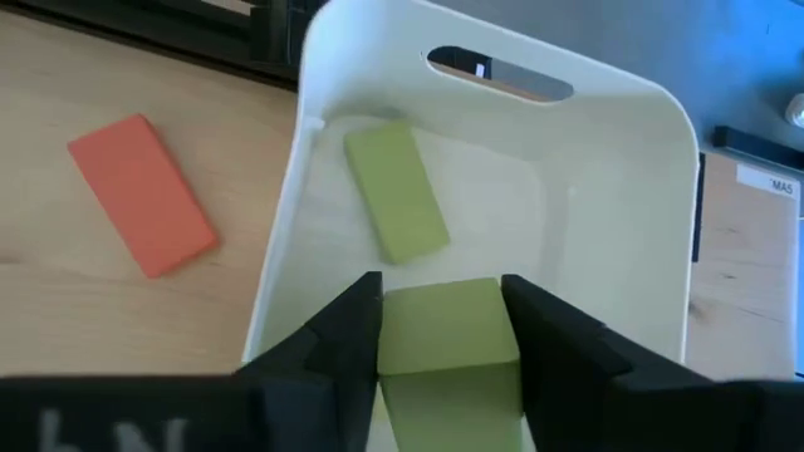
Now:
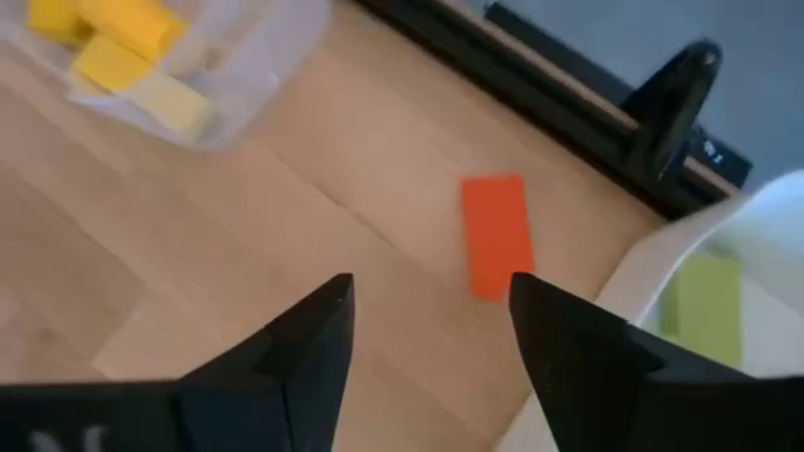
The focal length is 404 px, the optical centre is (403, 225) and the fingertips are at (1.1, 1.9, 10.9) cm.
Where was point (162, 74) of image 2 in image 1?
out of view
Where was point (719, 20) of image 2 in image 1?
out of view
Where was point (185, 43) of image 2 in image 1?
out of view
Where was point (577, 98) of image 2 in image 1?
[180, 2]
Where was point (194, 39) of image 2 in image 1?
out of view
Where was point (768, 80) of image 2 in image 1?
out of view
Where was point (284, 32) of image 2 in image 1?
out of view
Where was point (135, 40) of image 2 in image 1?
out of view
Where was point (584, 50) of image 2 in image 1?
out of view
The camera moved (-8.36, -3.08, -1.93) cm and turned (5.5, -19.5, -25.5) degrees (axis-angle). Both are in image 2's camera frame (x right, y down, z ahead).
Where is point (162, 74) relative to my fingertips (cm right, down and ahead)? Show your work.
Same point in image 1: out of view, so can't triangulate
Depth: about 20.8 cm
Right of the camera: about -12.6 cm
Down from the camera: about -7.9 cm
Offset = (right, down, depth) - fingertips = (-12.6, -7.9, 20.8) - (1.1, 1.9, 10.9) = (-13.7, -9.8, 9.9) cm
Would the fingertips close on that exact spot? no
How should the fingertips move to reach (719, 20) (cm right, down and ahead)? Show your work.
Same point in image 1: out of view, so can't triangulate
Depth: about 22.8 cm
Right of the camera: about 18.1 cm
Down from the camera: about -11.7 cm
Offset = (right, down, depth) - fingertips = (18.1, -11.7, 22.8) - (1.1, 1.9, 10.9) = (17.0, -13.6, 11.9) cm
Would the fingertips close on that exact spot? no
